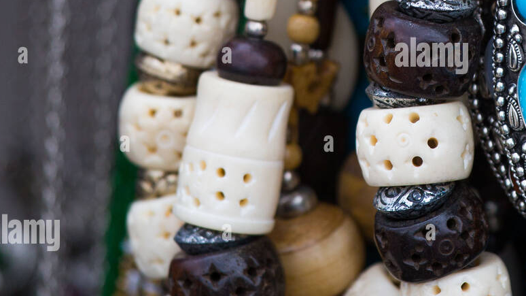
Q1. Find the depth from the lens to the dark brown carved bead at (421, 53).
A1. 24.3 centimetres

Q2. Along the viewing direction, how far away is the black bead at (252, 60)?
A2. 26.1 centimetres

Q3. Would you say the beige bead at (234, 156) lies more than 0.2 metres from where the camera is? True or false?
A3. True

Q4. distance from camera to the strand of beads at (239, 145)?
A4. 25.8 centimetres

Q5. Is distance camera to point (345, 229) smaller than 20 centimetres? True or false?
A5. False

